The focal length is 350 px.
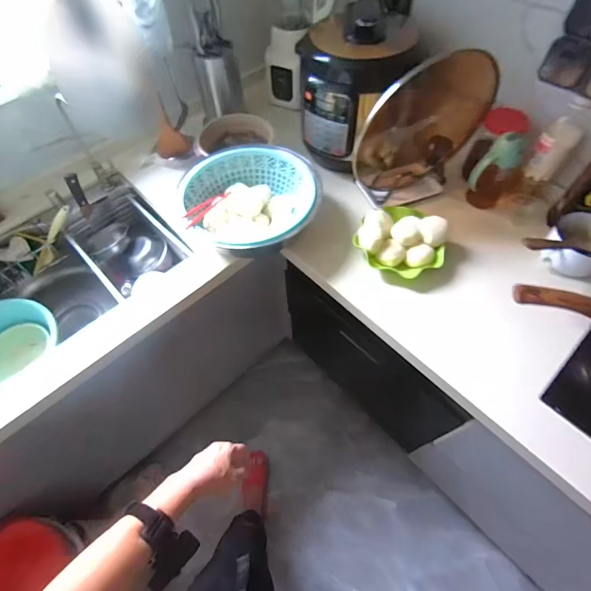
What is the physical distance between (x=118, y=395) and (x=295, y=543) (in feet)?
2.677

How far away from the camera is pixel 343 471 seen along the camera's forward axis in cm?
134.5

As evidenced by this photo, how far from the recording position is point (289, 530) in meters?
1.247

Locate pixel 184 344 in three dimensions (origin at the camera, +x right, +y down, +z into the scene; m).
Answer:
(-0.428, 0.191, 1.312)

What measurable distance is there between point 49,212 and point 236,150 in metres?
0.581

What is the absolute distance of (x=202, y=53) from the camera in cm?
96.0

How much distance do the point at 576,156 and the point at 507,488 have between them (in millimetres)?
1005

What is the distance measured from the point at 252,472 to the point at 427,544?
659 mm

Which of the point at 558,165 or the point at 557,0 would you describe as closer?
the point at 557,0

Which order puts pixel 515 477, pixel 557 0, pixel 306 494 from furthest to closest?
pixel 306 494, pixel 515 477, pixel 557 0

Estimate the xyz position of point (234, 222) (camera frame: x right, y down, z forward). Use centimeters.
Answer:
(-14.9, -17.4, 83.5)

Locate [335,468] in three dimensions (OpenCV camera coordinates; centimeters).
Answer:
(15.3, 68.0, 135.1)

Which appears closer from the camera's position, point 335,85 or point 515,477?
point 335,85

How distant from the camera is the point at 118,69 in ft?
2.806

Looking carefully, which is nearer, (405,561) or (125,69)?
(125,69)

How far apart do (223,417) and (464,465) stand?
89.7 centimetres

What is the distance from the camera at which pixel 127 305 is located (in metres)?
0.905

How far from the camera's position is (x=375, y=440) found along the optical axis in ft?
4.475

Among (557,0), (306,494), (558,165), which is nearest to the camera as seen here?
(557,0)

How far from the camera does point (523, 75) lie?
2.674 feet

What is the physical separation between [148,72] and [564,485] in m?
1.261

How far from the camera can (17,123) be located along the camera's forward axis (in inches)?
40.32

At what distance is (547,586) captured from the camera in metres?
1.091
